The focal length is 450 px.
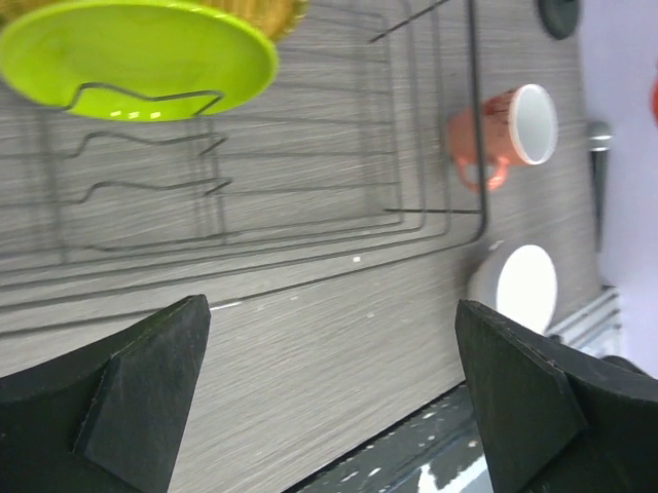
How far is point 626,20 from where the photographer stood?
2.207 ft

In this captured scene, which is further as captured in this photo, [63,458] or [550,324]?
[550,324]

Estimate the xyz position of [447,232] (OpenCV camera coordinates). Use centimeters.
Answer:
(14.3, -1.7, 53.1)

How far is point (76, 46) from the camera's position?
23.2 centimetres

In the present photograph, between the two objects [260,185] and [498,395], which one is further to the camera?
[260,185]

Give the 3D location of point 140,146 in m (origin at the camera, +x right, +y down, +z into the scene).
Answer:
(-0.141, -0.075, 0.335)

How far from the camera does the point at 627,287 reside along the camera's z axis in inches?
30.59

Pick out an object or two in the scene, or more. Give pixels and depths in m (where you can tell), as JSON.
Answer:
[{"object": "lime green plate", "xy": [129, 57], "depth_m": 0.251}, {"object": "dish rack", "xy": [478, 103]}, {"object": "pink mug", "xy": [504, 134], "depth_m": 0.439}]

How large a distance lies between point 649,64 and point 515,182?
0.305m

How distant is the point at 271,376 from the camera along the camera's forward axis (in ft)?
1.319

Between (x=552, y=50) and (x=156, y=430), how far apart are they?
2.459 ft

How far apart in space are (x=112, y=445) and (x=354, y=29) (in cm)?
44.8

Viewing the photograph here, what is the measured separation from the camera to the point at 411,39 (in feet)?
1.610

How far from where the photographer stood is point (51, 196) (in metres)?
0.305

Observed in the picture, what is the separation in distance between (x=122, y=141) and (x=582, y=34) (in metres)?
0.743

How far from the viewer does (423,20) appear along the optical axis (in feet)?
1.644

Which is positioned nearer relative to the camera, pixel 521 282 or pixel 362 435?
pixel 362 435

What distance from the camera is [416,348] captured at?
1.663 feet
